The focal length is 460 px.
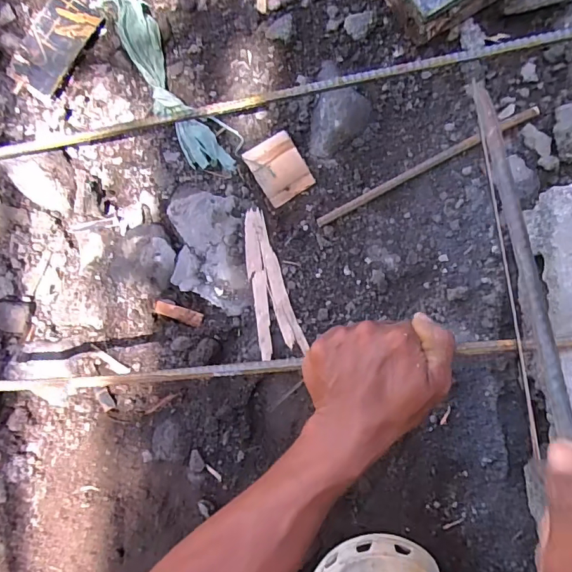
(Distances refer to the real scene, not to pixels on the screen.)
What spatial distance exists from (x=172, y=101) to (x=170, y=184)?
0.100 meters

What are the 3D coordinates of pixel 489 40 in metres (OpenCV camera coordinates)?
(0.210, -0.254, 0.478)

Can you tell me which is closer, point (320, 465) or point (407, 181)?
point (320, 465)

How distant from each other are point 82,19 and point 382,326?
50.3cm

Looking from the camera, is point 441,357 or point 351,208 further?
point 351,208

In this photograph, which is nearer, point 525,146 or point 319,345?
point 319,345

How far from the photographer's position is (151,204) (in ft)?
1.762

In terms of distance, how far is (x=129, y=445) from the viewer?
0.512 m

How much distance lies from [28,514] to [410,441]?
433 millimetres

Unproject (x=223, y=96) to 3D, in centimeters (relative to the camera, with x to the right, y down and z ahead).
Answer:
(-7.3, -22.2, 54.4)

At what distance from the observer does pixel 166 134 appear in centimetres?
54.8

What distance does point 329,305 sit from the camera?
500 millimetres

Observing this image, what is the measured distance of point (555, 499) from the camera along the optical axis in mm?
250

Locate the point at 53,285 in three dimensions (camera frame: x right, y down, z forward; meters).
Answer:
(-0.274, -0.001, 0.546)

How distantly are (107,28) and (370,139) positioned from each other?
0.348 metres

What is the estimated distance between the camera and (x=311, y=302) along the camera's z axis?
0.504 metres

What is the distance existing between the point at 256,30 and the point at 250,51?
0.027 m

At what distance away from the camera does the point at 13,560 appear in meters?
0.529

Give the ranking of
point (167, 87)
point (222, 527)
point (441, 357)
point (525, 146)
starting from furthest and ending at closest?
point (167, 87)
point (525, 146)
point (441, 357)
point (222, 527)

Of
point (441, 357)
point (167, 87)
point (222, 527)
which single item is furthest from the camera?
point (167, 87)

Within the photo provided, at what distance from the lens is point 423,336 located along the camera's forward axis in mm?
350

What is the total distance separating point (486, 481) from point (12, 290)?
0.562 m

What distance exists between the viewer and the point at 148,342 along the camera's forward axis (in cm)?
52.8
